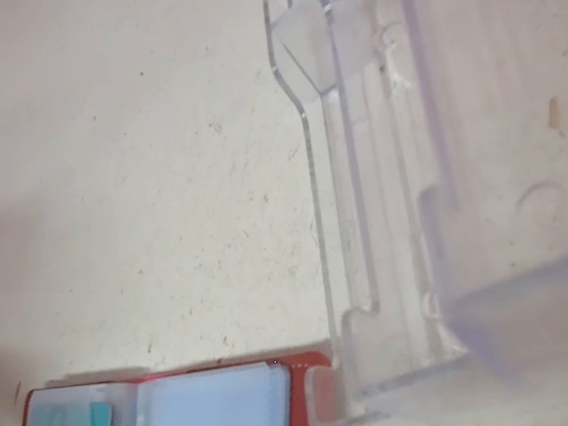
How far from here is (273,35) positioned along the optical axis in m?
0.200

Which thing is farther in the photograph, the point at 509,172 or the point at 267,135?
the point at 267,135

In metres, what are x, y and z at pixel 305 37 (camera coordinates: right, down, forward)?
(0.008, -0.051, 0.188)

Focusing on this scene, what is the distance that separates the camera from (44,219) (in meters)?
0.279

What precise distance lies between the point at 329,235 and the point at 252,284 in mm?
31

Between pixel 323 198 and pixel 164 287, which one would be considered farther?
pixel 164 287

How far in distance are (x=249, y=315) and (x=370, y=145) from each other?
2.35 inches

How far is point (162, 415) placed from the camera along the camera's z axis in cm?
16.4

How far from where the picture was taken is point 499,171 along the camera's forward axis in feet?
0.417

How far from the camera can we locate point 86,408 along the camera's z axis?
18.8 cm

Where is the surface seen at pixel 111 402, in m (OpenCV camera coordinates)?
(-0.058, 0.061, 0.182)

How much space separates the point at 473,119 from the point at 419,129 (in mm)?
15

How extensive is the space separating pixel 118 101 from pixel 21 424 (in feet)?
0.464

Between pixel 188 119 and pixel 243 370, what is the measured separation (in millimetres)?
105

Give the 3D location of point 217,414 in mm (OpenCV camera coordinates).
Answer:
(-19, 54, 150)

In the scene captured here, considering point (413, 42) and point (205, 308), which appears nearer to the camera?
point (413, 42)

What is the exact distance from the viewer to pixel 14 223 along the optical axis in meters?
0.302

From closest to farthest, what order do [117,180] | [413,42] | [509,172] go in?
[509,172], [413,42], [117,180]

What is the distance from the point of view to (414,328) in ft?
0.426

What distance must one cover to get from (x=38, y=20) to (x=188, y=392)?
0.273 metres

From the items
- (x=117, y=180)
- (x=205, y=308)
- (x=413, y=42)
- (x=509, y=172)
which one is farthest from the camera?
(x=117, y=180)

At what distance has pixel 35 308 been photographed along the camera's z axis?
0.854ft

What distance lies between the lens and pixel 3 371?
26.3 cm
